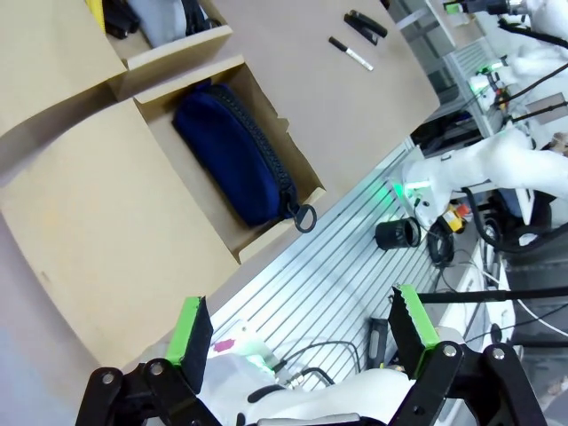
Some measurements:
[INFO] sensor-to-point [468, 213] distance: 102.2 cm
[INFO] sensor-to-point [489, 205] distance: 235.0 cm
[INFO] sensor-to-point [485, 148] distance: 75.7 cm
[INFO] sensor-to-point [262, 134] distance: 42.0 cm
[INFO] sensor-to-point [59, 246] distance: 27.5 cm
[INFO] sensor-to-point [332, 161] distance: 61.4 cm
